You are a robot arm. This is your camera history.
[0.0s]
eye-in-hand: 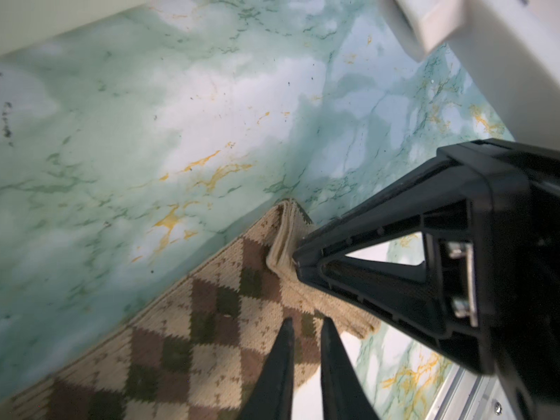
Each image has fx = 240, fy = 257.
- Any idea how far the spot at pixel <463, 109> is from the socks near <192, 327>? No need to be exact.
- 281 mm
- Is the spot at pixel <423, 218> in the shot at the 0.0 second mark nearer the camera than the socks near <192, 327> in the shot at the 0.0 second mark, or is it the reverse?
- The spot at pixel <423, 218> in the shot at the 0.0 second mark
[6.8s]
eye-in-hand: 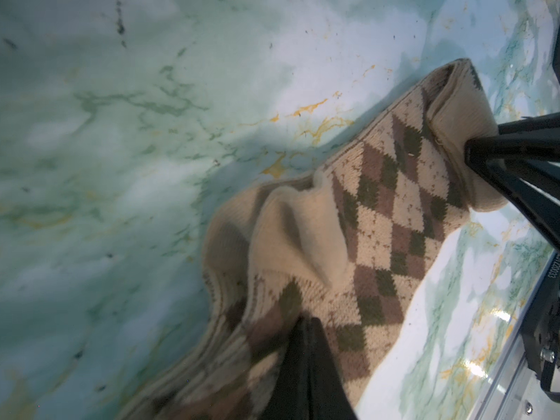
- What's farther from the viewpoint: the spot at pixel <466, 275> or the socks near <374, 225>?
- The spot at pixel <466, 275>
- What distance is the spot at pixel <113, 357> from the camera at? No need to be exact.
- 78 mm
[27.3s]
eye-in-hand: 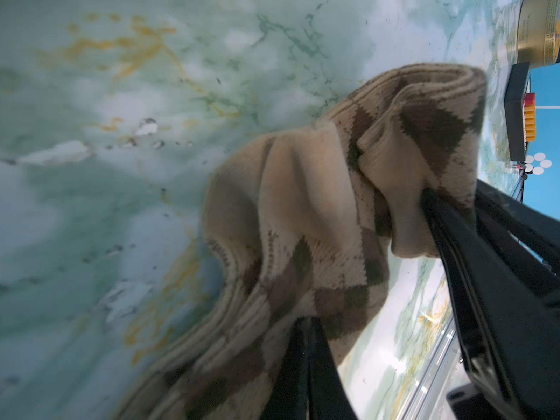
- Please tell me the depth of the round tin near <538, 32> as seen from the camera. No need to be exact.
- 274 mm
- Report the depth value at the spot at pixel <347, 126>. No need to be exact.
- 93 mm
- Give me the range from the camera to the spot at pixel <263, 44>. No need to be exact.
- 77 mm
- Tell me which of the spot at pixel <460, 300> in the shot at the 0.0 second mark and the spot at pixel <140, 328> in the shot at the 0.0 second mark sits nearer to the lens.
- The spot at pixel <460, 300> in the shot at the 0.0 second mark
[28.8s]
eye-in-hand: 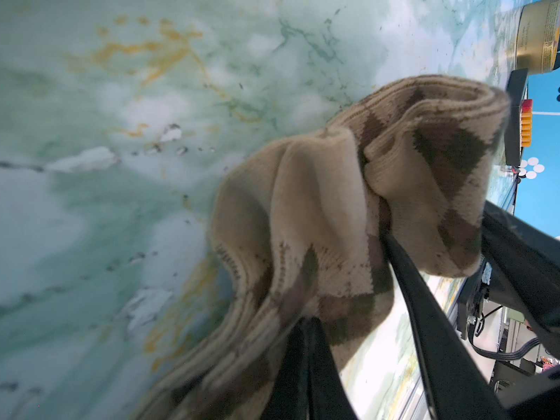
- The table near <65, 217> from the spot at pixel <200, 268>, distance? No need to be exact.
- 32 mm
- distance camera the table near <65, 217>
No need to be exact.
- 54 mm
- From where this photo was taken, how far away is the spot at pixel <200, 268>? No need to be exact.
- 73 mm
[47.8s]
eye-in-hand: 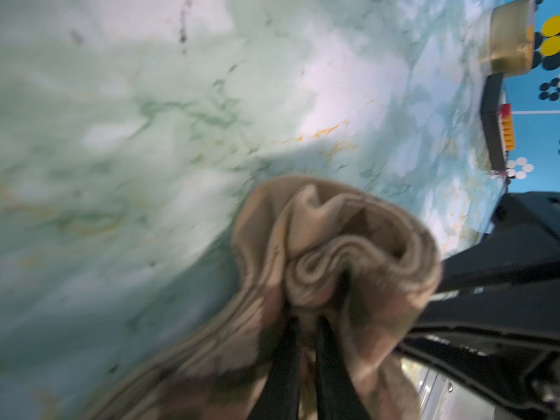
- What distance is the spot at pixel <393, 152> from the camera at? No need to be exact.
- 149 mm
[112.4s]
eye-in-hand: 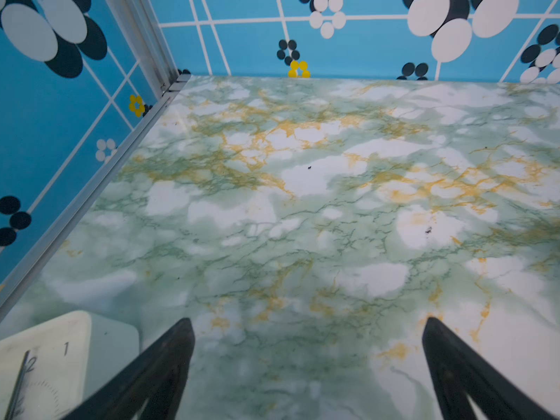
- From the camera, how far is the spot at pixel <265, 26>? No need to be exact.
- 355 mm
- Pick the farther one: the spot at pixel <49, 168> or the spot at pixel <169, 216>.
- The spot at pixel <49, 168>
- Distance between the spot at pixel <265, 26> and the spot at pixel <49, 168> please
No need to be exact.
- 332 mm
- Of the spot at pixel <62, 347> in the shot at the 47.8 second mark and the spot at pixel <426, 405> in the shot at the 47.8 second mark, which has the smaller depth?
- The spot at pixel <62, 347> in the shot at the 47.8 second mark
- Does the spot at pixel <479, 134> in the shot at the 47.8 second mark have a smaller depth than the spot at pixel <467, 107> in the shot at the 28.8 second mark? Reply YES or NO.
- NO
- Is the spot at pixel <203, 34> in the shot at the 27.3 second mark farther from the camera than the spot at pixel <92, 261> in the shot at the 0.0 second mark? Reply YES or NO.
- NO
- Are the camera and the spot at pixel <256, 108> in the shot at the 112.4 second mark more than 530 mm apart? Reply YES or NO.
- NO
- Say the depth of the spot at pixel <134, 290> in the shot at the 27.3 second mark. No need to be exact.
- 68 mm
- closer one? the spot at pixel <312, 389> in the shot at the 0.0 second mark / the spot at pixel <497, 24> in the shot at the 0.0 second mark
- The spot at pixel <497, 24> in the shot at the 0.0 second mark
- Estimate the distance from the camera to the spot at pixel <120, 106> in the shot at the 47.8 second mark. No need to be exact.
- 63 mm
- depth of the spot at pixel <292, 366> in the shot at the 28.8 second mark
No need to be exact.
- 70 mm
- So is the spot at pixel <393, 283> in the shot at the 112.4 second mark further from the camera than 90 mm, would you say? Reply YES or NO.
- YES
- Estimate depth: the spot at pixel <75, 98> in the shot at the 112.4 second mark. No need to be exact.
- 314 mm
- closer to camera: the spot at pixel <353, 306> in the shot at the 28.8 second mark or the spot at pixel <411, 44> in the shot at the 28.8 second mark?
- The spot at pixel <353, 306> in the shot at the 28.8 second mark
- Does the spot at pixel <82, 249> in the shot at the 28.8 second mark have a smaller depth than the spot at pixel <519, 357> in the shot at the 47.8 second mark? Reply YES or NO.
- YES
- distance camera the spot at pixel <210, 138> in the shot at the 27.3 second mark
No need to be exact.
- 73 mm
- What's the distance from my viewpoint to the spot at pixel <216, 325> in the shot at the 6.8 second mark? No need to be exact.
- 81 mm
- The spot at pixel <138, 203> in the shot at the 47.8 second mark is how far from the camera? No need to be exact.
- 68 mm
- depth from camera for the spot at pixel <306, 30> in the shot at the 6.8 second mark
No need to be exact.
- 93 mm
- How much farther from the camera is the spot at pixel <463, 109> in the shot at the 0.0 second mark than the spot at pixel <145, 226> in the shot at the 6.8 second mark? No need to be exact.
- 134 mm
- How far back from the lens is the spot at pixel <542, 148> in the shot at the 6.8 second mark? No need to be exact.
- 87 mm
